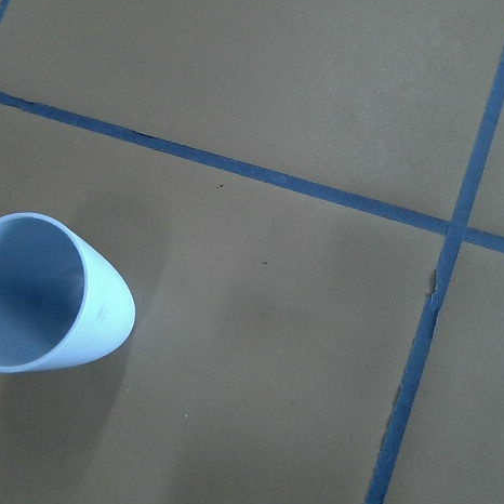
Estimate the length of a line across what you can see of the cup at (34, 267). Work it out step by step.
Actual span ≈ 7.8 cm
Edges: (30, 213), (43, 369)
Apparent span = sqrt((43 - 30)^2 + (369 - 213)^2) = 157 px
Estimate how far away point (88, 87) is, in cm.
39.4
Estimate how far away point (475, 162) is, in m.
0.330
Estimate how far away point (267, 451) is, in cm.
30.6
